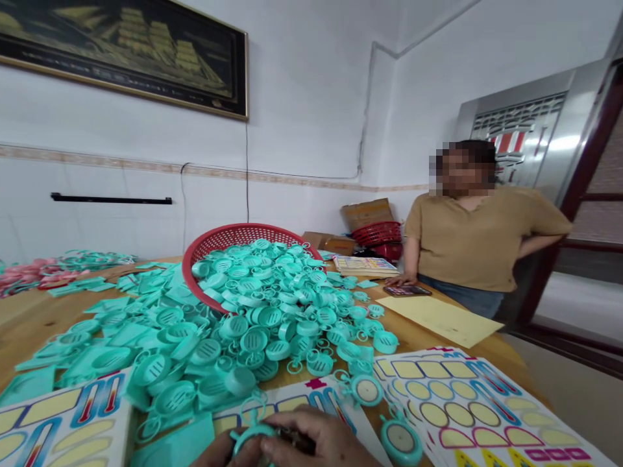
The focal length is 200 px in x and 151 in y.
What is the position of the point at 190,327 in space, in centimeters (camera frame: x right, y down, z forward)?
(-23.1, 24.0, 38.0)

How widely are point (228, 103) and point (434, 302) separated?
1.880 metres

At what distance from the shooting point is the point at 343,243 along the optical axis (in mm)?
1721

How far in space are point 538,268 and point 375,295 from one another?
163.9cm

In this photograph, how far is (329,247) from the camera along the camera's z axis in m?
1.619

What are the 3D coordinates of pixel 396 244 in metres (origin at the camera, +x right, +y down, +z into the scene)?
(0.827, 0.139, 1.987)

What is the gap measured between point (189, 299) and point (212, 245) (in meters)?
0.200

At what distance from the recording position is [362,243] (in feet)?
6.435

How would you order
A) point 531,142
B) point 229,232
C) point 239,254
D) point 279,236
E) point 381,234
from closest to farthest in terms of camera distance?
point 239,254 → point 229,232 → point 279,236 → point 531,142 → point 381,234

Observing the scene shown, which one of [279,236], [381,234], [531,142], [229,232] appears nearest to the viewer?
[229,232]

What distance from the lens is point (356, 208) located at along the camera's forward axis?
6.421 ft

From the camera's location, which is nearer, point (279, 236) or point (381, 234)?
point (279, 236)

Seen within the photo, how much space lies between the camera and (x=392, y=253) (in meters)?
1.936

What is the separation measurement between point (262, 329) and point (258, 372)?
0.087 metres

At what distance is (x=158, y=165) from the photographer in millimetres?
1296

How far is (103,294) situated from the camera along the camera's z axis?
608 mm

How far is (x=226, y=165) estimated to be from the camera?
151.6 cm

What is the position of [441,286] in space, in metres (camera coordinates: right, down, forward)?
(0.517, 0.279, 0.806)

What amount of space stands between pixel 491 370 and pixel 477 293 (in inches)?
18.12

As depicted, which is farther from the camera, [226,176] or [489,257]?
[226,176]

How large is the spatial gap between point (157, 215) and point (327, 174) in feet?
4.791

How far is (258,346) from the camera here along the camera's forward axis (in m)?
0.372

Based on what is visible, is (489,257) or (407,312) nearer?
(407,312)
